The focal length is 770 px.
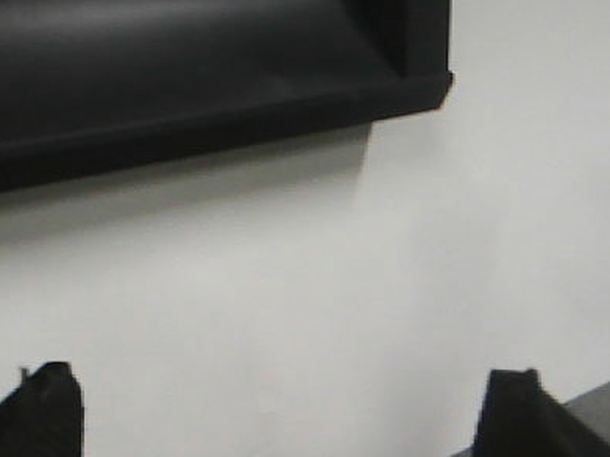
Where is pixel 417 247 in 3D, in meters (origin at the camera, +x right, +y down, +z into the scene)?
(0.084, 0.014, 0.581)

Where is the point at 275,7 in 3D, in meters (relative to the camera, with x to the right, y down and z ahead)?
(-0.017, -0.125, 0.430)

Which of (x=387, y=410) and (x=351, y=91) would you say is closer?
(x=351, y=91)

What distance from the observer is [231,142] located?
1.340ft

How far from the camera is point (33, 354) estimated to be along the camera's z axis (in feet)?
1.436

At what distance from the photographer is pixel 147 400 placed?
486mm

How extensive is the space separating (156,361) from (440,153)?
0.253m

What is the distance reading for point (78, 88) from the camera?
0.376 meters

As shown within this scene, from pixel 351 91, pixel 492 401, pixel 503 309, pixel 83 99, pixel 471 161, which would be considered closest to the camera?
pixel 492 401

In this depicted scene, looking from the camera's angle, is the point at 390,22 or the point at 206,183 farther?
the point at 206,183

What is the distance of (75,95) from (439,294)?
33.8 centimetres

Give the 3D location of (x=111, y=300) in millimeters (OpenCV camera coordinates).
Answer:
(-115, 42, 455)

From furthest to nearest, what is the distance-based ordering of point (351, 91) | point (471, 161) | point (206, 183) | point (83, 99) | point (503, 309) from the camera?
1. point (503, 309)
2. point (471, 161)
3. point (206, 183)
4. point (351, 91)
5. point (83, 99)

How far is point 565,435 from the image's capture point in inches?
3.66

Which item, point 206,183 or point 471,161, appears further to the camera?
point 471,161

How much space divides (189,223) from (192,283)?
39 millimetres

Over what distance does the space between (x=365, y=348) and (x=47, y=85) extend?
312 millimetres

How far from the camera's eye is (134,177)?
44.5cm

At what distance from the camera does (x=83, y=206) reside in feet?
1.418

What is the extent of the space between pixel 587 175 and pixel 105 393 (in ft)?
1.440

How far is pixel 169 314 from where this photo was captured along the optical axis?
47.9cm

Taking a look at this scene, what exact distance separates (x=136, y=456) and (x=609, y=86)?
18.84 inches

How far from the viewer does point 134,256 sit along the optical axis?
457 mm
